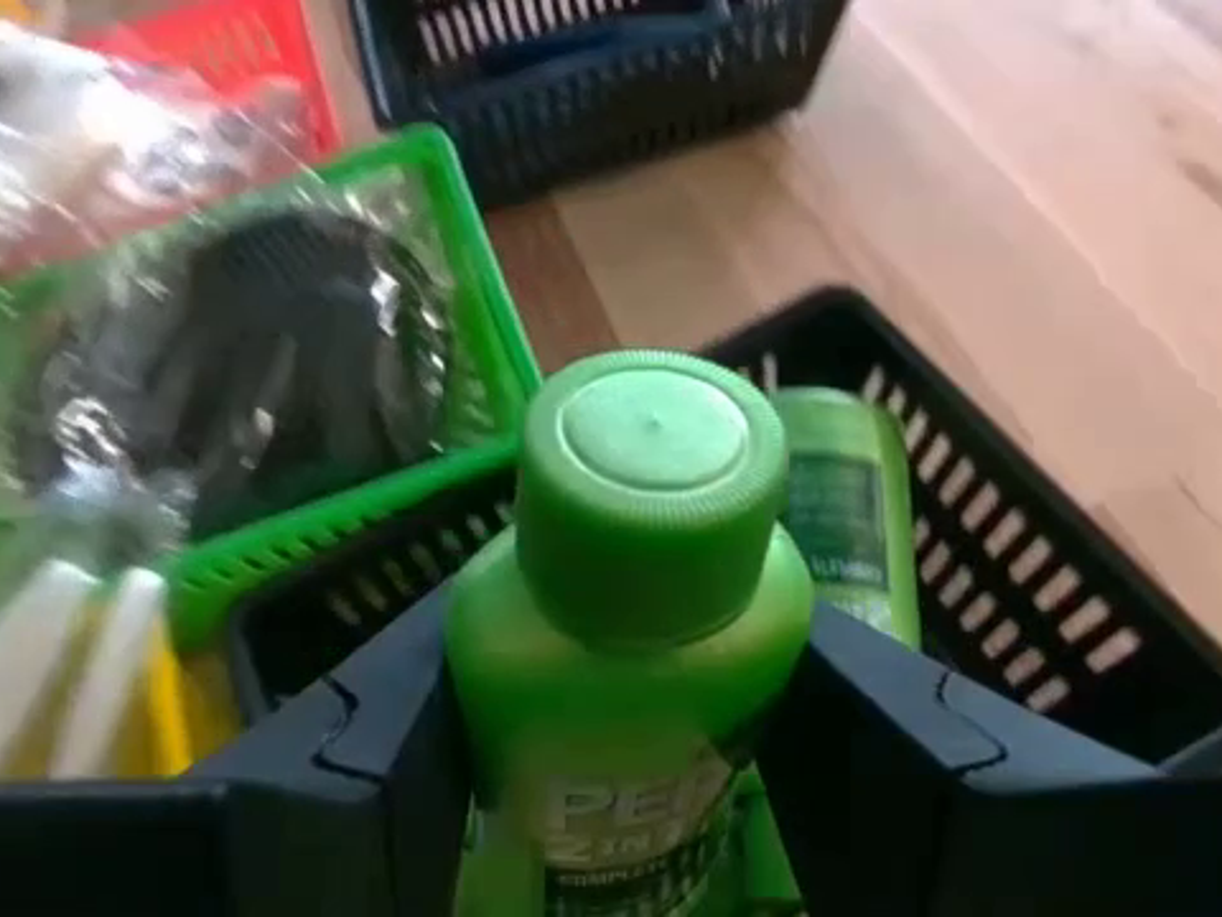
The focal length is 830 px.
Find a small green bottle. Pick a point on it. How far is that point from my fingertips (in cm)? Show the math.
Where the fingertips would meet: at (620, 599), depth ≈ 10.9 cm
Small green bottle: at (607, 668), depth ≈ 7.2 cm
Forward = object depth − fingertip depth = 7.2 − 10.9 = -3.7 cm
Right of the fingertips ≈ -0.5 cm
Down from the fingertips ≈ 0.0 cm
Distance = √(forward² + right² + down²) = √((-3.7)² + (-0.5)² + 0.0²) = 3.7 cm
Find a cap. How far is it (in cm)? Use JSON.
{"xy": [653, 485], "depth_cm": 6.4}
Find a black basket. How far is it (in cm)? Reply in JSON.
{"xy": [1034, 599], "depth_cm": 16.1}
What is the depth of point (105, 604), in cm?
15.2
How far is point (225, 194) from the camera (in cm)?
22.8
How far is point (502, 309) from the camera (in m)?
0.195
